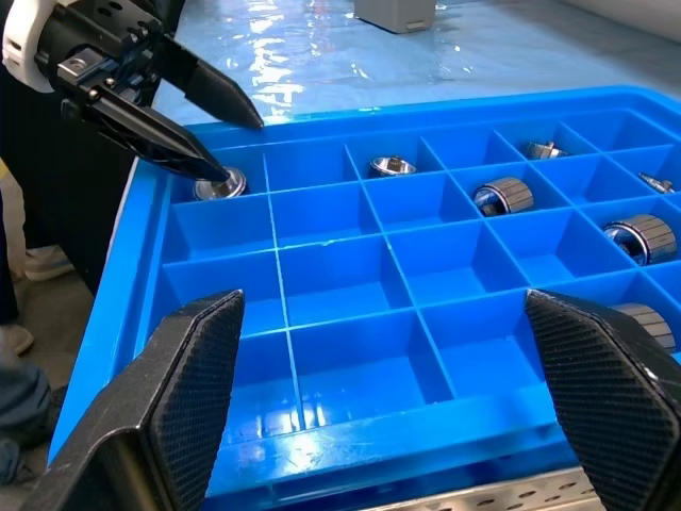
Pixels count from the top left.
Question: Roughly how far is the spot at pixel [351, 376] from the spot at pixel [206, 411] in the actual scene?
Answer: From the spot at pixel [351, 376] to the spot at pixel [206, 411] it is 11.7 cm.

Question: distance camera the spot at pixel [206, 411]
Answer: The distance from the camera to the spot at pixel [206, 411] is 7.7 cm.

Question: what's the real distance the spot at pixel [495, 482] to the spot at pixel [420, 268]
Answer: Taking depth into account, the spot at pixel [495, 482] and the spot at pixel [420, 268] are 11.9 cm apart.

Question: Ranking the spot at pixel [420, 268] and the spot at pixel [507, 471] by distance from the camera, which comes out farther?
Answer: As for the spot at pixel [420, 268] and the spot at pixel [507, 471], the farther away is the spot at pixel [420, 268].

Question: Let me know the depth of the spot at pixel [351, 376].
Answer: The distance between the lens and the spot at pixel [351, 376] is 18.7 cm.

